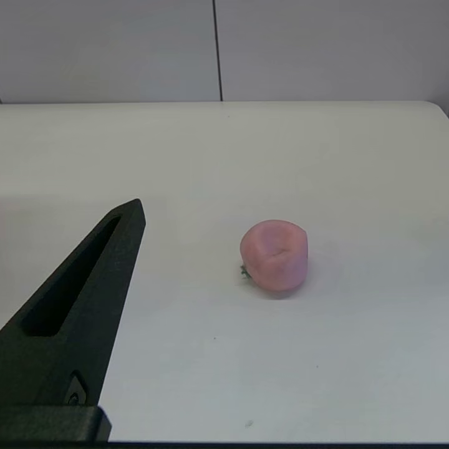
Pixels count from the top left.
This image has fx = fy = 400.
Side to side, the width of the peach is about 2.3 in.
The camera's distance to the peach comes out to 13.6 in.
